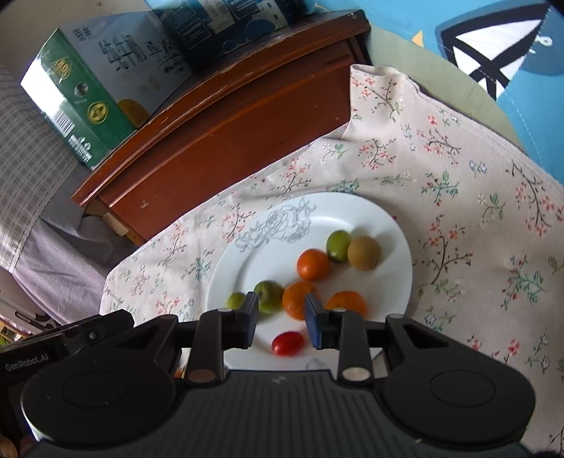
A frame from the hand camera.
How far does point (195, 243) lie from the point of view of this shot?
About 362 millimetres
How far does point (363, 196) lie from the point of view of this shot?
About 261 millimetres
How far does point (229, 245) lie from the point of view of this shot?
About 303 millimetres
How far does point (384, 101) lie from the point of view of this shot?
About 255 millimetres
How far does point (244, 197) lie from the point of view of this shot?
About 356 millimetres
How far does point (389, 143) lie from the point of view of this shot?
About 287 millimetres
